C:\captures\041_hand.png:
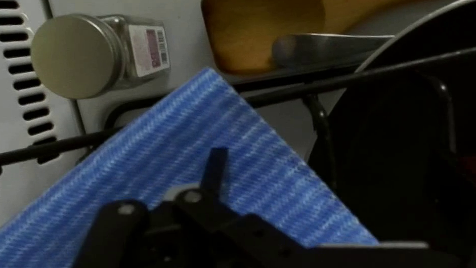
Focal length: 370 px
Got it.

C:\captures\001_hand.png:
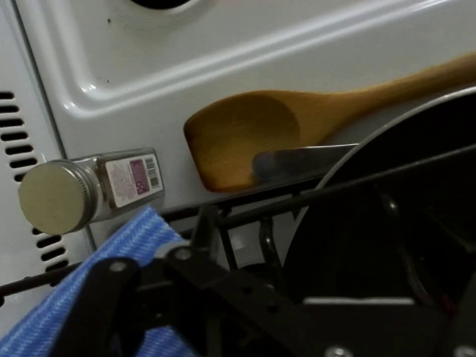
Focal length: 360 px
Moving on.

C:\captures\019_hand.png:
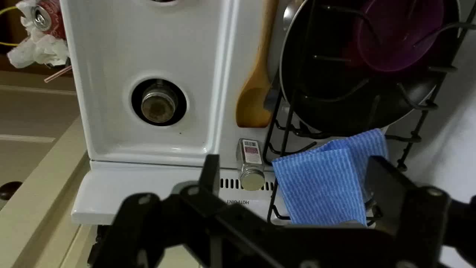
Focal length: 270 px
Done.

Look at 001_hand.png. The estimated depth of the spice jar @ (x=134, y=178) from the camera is 258 mm.
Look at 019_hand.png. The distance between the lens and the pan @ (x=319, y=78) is 438 mm.
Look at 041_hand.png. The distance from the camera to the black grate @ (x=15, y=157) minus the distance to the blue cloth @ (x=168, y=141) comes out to 47 mm.
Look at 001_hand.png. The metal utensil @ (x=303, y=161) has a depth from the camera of 261 mm.
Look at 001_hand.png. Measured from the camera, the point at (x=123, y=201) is 241 mm away.
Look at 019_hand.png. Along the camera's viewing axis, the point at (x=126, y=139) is 554 mm out.
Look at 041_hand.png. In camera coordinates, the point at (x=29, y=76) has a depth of 269 mm.
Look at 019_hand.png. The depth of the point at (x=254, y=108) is 497 mm.
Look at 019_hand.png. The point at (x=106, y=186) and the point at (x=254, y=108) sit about 325 mm from each other.
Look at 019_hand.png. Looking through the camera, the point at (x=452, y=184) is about 468 mm away.
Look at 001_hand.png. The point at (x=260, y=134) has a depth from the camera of 269 mm.
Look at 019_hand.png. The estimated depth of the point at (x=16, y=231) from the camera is 536 mm.
